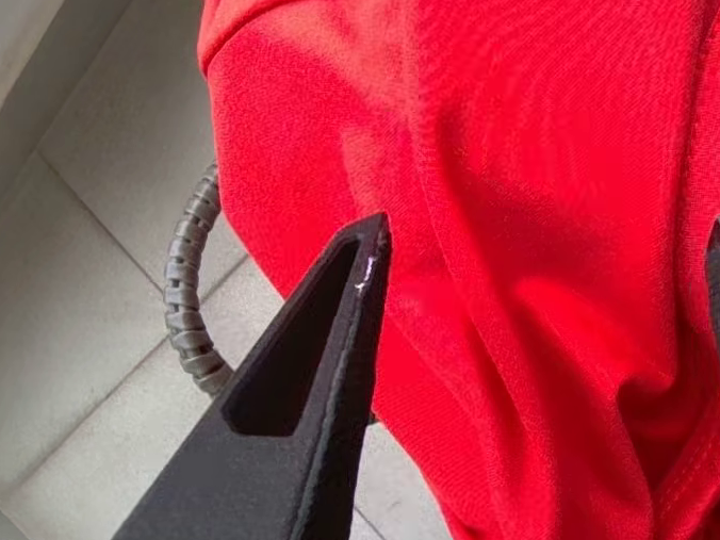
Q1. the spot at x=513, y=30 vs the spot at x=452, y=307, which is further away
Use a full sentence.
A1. Of the spot at x=513, y=30 and the spot at x=452, y=307, the camera is farther from the spot at x=452, y=307.

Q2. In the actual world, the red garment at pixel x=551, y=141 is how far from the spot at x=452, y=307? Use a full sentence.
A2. The distance from the red garment at pixel x=551, y=141 to the spot at x=452, y=307 is 4.1 centimetres.

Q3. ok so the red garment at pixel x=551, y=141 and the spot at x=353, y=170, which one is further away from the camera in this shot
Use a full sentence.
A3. Depth comparison of the red garment at pixel x=551, y=141 and the spot at x=353, y=170: the farther is the spot at x=353, y=170.

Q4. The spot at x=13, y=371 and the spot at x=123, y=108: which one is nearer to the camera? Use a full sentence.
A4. Comparing the spot at x=13, y=371 and the spot at x=123, y=108, the smaller distance from the camera belongs to the spot at x=123, y=108.

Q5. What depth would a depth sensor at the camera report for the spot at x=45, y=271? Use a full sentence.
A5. Measured from the camera, the spot at x=45, y=271 is 90.0 centimetres away.

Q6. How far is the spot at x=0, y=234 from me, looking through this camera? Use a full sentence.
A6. From the look of it, the spot at x=0, y=234 is 90.8 centimetres from the camera.

